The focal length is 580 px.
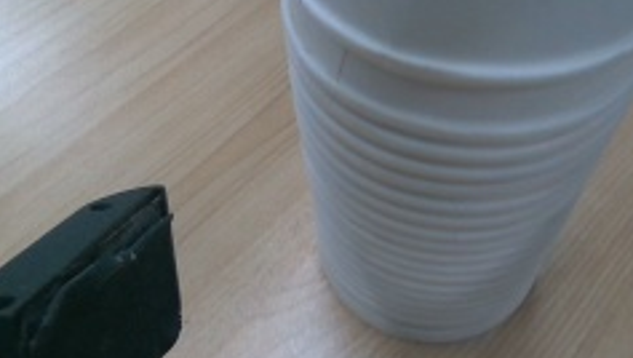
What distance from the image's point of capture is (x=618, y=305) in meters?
0.17

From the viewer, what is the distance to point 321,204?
146mm

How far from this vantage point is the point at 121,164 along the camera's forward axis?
22.2cm

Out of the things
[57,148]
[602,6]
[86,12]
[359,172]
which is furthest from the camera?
[86,12]

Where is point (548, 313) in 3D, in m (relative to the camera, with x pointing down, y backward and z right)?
(0.042, -0.171, 0.073)

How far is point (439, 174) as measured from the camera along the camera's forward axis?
0.10 metres

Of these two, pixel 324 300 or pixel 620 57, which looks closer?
pixel 620 57

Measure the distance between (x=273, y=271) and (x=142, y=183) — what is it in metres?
0.06

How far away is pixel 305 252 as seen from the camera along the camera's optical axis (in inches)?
7.62

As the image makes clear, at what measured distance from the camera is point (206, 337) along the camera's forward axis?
17.9 centimetres

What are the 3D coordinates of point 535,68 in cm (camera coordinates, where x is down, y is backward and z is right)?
(-1.7, -8.6, 3.3)

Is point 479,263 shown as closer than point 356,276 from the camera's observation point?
Yes

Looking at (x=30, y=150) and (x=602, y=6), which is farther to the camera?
(x=30, y=150)

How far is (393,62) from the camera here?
3.54 inches

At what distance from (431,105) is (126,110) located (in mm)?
171

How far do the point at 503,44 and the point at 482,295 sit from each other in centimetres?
8.1

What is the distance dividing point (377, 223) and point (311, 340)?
0.07 m

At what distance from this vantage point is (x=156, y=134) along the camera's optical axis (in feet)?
0.75

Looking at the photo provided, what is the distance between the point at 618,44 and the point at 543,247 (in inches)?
2.71

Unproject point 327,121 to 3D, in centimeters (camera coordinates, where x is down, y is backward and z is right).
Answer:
(-1.1, -11.2, 0.2)

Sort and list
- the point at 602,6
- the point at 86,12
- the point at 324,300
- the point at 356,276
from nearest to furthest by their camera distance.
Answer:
the point at 602,6 < the point at 356,276 < the point at 324,300 < the point at 86,12

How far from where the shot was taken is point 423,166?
10.3 centimetres

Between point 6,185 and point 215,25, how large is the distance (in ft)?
0.34
